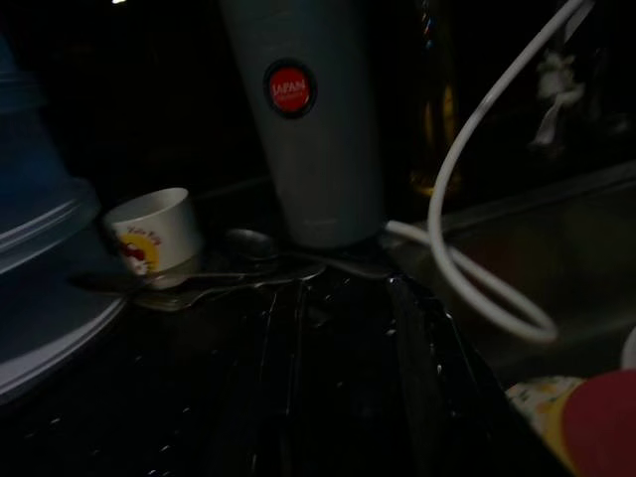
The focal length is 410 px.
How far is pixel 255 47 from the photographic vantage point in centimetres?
32.4

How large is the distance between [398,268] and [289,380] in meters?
0.308

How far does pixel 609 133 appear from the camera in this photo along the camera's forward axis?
0.502 metres

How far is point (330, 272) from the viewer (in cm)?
37.0

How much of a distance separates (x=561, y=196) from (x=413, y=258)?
0.633 ft

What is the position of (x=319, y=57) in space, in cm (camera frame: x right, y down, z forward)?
(0.0, -14.3, 32.1)

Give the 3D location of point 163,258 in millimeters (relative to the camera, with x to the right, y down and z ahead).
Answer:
(-148, 20, 382)

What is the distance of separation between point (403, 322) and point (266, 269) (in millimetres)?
307

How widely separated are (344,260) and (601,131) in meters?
0.392

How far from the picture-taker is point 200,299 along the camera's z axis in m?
0.371

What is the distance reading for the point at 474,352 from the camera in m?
0.072

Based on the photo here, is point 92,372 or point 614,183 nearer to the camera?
point 92,372

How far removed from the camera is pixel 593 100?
0.424 meters

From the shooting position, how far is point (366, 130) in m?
0.365

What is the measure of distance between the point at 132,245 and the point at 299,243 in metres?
0.158

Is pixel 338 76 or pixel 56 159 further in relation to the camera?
pixel 56 159

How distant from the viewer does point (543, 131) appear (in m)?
0.458

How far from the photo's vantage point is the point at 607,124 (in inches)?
20.29

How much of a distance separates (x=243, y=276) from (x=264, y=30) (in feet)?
0.696

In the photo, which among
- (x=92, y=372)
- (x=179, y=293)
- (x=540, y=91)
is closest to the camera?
(x=92, y=372)

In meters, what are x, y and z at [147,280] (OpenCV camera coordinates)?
(-0.164, 0.041, 0.383)

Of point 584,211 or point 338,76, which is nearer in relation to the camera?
point 338,76

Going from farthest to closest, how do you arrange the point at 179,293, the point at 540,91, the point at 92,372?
the point at 540,91, the point at 179,293, the point at 92,372
